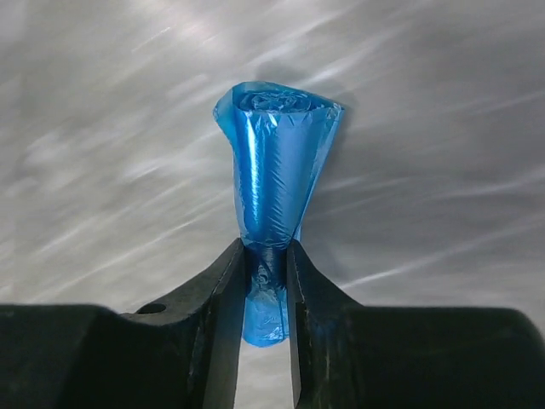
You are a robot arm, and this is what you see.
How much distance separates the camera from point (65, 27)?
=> Somewhere near 121 millimetres.
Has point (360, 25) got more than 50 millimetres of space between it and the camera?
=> Yes
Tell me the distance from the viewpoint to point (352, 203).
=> I'd estimate 146 millimetres.
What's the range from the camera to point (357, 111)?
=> 120 millimetres or so.
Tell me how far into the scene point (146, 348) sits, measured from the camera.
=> Roughly 47 millimetres from the viewpoint.
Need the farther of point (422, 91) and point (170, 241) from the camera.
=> It would be point (170, 241).
